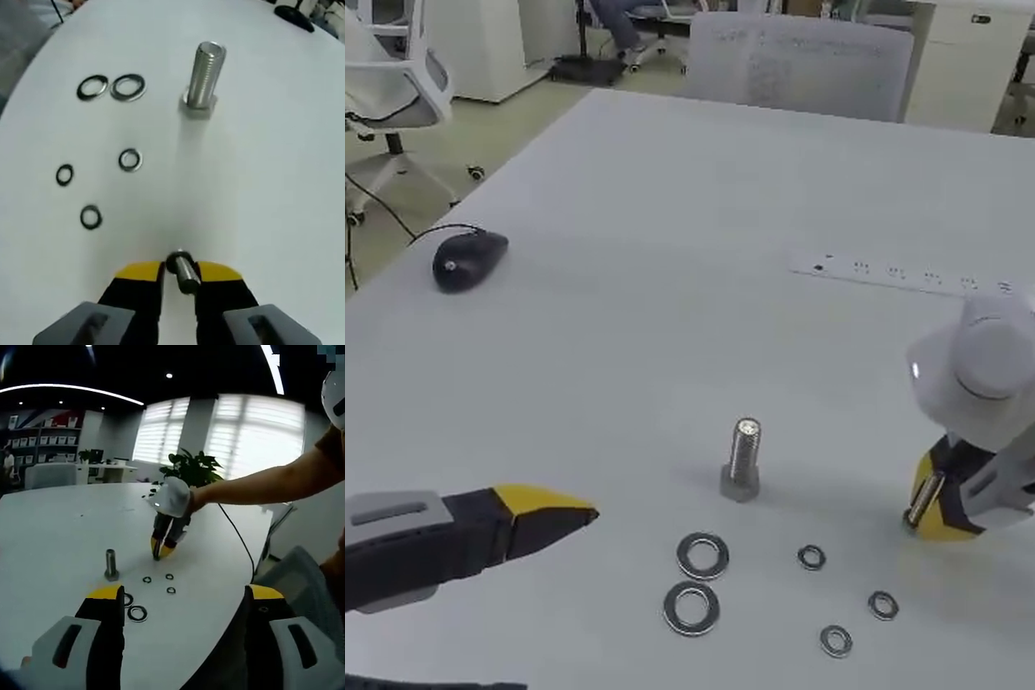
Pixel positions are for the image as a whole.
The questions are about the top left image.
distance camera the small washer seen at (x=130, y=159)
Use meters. 0.143 m
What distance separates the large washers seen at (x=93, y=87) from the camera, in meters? 0.163 m
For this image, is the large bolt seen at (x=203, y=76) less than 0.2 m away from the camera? Yes
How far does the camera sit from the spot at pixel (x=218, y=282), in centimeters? 7.8 cm
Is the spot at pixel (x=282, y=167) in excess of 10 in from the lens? No
